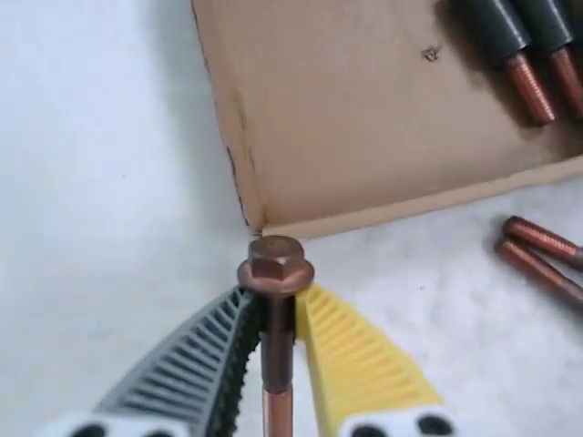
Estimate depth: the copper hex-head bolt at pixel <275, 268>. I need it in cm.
About 11.2 centimetres from the camera.

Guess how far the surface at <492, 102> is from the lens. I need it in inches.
Depth: 7.4 inches.

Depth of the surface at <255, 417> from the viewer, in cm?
The camera is 17.7 centimetres from the surface at <255, 417>.

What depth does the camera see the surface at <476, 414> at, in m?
0.173 metres.

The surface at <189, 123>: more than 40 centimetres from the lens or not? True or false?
False.

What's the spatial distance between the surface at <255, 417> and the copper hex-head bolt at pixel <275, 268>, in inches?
That's roughly 3.8 inches.

